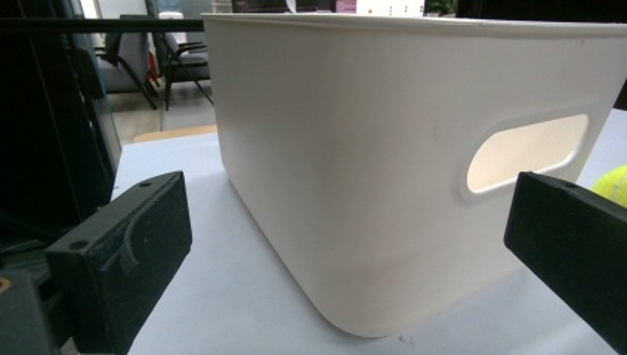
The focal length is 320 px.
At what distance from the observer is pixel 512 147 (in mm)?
238

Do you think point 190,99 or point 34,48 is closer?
point 34,48

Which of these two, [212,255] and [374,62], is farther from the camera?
[212,255]

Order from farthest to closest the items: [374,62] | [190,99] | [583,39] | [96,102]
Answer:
[190,99] > [96,102] > [583,39] > [374,62]

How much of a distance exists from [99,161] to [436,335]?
48.25 inches

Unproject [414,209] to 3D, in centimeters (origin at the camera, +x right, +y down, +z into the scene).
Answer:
(4.2, 1.3, 13.2)

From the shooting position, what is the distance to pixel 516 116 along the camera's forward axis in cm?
13.8

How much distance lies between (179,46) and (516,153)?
9.344 feet

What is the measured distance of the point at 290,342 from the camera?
176 mm

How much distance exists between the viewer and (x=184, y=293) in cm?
20.6

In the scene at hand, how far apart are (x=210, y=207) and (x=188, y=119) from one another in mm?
2272

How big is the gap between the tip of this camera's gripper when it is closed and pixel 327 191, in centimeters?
2.2

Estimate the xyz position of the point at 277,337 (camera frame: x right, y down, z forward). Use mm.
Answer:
(-20, 89, 178)

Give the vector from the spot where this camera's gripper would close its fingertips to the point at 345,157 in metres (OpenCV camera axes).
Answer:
(0.002, -0.010, 0.009)

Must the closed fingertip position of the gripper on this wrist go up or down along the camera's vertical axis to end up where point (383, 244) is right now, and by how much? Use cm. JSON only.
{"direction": "down", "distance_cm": 2.7}

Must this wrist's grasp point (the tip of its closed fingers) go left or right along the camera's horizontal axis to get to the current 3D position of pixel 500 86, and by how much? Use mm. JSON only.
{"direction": "right", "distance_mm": 63}

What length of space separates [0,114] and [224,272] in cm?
111.0

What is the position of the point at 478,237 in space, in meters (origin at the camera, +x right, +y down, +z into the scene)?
(0.088, 0.032, 0.170)

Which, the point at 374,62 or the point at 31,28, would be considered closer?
the point at 374,62

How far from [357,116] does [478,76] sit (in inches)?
1.86

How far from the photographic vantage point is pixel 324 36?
0.348 feet

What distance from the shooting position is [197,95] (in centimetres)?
295.6

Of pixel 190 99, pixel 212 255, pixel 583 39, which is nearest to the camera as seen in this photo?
pixel 583 39

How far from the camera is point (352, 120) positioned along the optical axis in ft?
0.370

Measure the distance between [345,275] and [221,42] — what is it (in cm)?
17.9

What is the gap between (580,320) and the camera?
18.5 cm

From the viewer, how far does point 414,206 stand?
0.430 ft
